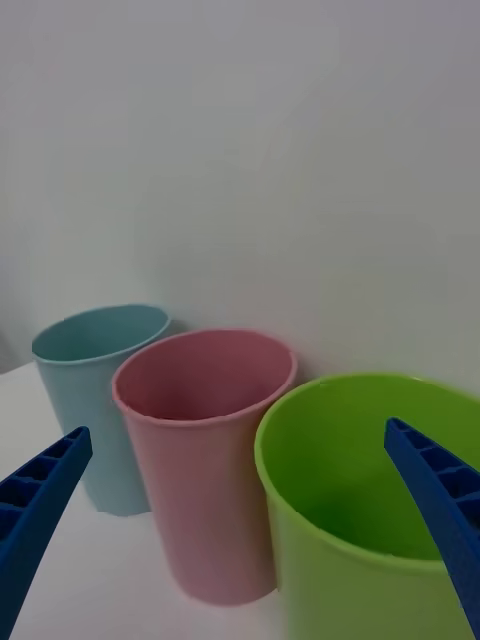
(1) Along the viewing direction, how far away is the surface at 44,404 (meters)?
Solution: 0.74
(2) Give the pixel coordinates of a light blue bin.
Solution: 95,401
